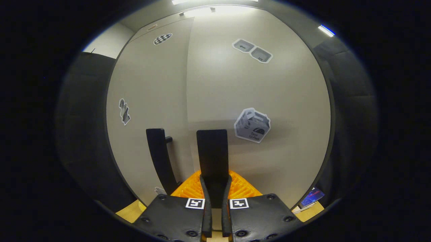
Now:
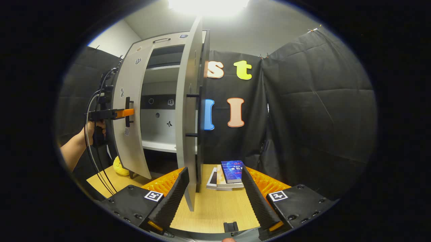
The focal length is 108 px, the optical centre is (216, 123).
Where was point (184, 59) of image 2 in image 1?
moved
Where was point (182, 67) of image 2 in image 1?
moved
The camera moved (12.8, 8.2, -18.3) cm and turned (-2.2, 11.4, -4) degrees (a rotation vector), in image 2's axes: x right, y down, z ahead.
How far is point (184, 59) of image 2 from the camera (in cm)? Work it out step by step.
Same point in image 1: it moved, so can't triangulate
Depth by eye ~ 17.5 cm
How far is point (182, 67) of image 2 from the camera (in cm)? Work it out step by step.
Same point in image 1: it moved, so can't triangulate
Depth by eye ~ 17.8 cm
